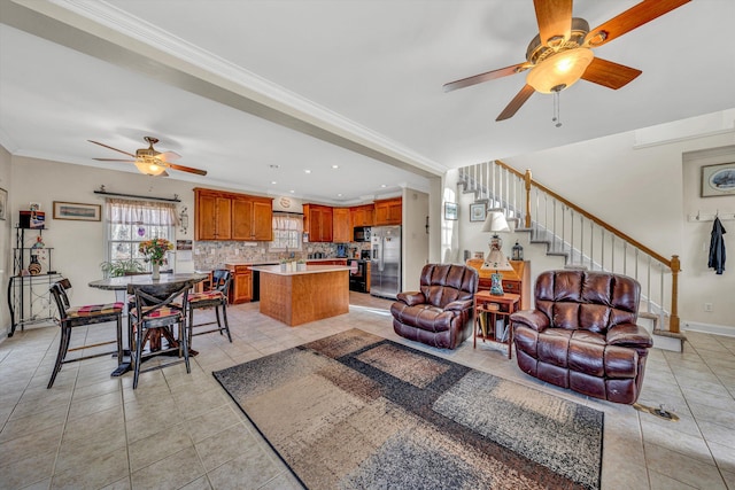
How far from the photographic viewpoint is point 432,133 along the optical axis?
3.43 metres

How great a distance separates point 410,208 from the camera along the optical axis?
6.40 metres

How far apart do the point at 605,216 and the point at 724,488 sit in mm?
4065

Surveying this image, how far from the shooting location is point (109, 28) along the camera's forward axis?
166cm

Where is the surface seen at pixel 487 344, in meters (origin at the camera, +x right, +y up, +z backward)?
(1.56, -1.30, -3.58)

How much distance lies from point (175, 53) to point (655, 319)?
5637mm

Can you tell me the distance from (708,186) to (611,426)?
4.40 m

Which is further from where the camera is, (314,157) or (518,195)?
(518,195)

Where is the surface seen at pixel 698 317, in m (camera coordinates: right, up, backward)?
(4.93, -1.08, -4.09)

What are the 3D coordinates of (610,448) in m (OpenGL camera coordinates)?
(1.58, -1.32, -1.79)

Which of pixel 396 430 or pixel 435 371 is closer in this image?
pixel 396 430

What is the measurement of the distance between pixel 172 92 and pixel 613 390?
453 centimetres

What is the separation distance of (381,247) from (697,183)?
544 centimetres

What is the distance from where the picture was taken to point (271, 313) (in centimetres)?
478

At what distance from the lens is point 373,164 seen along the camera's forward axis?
4742 mm

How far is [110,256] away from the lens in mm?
4832

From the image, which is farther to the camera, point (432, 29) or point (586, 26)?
point (432, 29)

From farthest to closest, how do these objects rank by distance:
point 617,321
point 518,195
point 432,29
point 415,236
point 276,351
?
point 415,236
point 518,195
point 276,351
point 617,321
point 432,29

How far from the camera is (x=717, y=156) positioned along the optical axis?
4.02 metres

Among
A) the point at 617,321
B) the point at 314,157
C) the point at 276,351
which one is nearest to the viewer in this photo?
the point at 617,321

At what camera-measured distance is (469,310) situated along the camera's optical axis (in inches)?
139

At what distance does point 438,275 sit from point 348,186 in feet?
11.2

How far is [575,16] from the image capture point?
5.92 feet
